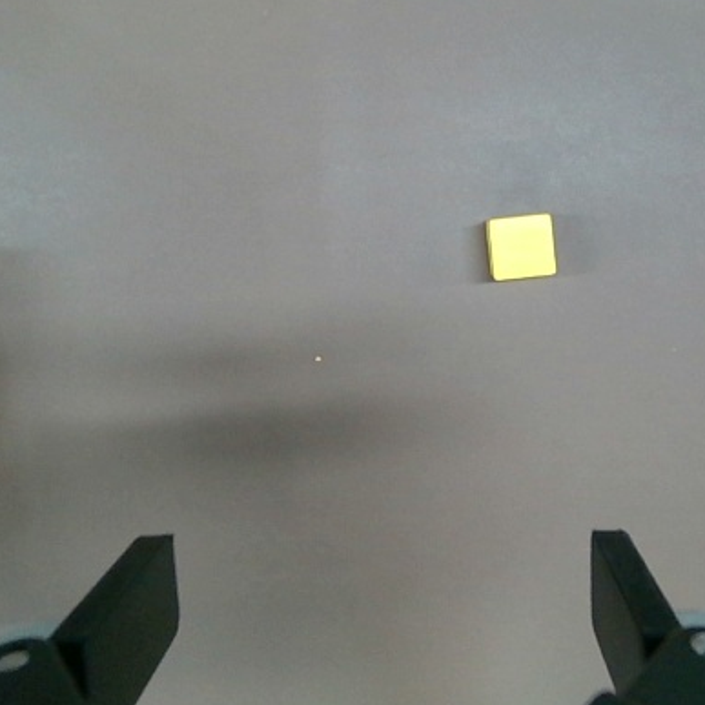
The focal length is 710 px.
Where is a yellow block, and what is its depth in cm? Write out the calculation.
Location: (521, 241)
Edges: (488, 250), (553, 244)
Size in pixels = √((553 − 488)² + (250 − 244)²) = 65 px
Real size ≈ 5.3 cm
Distance from the camera = focal length × real size ÷ size in pixels = 710 × 5.3 ÷ 65 = 57.9 cm
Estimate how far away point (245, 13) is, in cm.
59.5
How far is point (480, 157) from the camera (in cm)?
60.2
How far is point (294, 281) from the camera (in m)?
0.62
